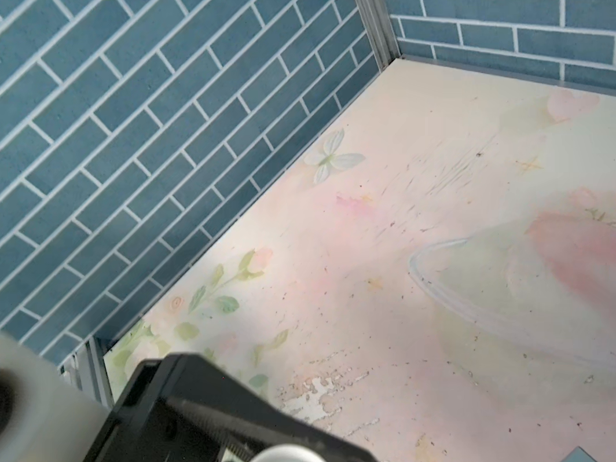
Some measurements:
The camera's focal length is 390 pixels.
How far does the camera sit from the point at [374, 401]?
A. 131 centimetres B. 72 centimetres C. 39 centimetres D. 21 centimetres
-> C.
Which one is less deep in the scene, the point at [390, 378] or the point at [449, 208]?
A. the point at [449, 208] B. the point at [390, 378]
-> B.
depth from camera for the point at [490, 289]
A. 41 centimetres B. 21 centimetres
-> A.
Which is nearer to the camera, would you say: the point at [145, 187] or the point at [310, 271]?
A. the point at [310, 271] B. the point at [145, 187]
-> A.
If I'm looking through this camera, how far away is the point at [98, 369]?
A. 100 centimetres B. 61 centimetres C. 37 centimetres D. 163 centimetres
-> B.
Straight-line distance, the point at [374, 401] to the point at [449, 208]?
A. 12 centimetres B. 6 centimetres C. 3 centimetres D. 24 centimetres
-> D.
